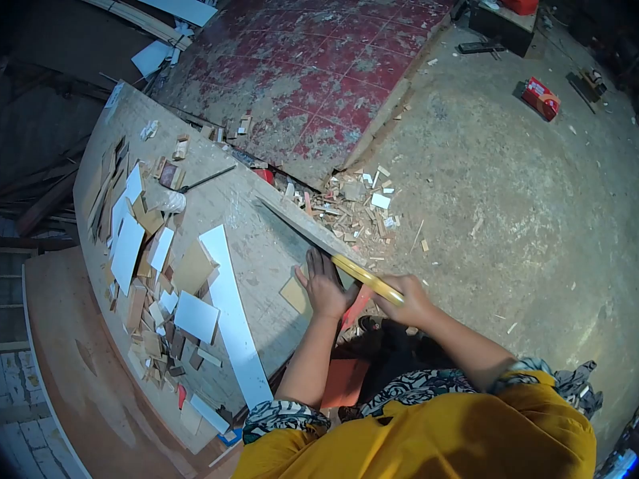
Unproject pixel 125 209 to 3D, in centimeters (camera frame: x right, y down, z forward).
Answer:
(-79.0, -13.0, 77.0)

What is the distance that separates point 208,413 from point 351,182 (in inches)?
47.20

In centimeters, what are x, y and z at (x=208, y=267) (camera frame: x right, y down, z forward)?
(-30.3, 7.6, 62.2)

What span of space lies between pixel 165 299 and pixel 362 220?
3.099 feet

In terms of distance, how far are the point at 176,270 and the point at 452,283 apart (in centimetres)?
116.9

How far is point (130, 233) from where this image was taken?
0.68 meters

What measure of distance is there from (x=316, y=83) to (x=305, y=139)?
37.6cm

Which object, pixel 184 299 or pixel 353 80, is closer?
pixel 184 299

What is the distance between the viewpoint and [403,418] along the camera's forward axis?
25.5cm

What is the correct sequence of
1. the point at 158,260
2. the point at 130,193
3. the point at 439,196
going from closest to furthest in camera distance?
1. the point at 158,260
2. the point at 130,193
3. the point at 439,196

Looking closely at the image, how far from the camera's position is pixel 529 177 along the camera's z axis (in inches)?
36.54

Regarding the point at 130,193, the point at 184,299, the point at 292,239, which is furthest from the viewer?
the point at 130,193

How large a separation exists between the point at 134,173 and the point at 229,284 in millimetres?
740

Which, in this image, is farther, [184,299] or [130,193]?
[130,193]

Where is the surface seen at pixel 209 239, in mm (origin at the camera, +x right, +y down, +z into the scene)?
(-311, -1, 647)

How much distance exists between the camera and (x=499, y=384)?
0.23 m

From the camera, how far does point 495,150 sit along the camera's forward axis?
3.234 ft

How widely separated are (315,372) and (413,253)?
0.91 metres

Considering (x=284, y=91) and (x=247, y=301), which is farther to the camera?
(x=284, y=91)

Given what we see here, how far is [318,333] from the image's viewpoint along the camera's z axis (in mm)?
436

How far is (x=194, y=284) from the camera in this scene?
0.64 m

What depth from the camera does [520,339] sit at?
897 millimetres

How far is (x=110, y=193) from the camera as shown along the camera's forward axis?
879 mm
